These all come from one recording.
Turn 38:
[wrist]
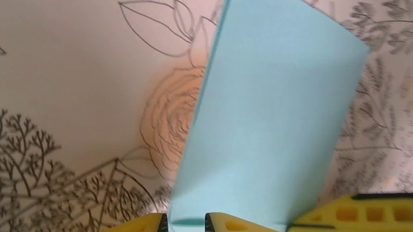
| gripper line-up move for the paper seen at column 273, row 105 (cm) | 3.7 to the right, 2.5 up |
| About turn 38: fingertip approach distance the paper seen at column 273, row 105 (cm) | 4.2 |
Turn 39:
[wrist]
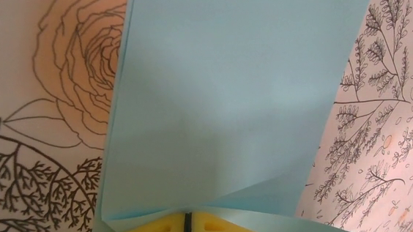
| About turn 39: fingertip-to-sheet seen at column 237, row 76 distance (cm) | 5.0 |
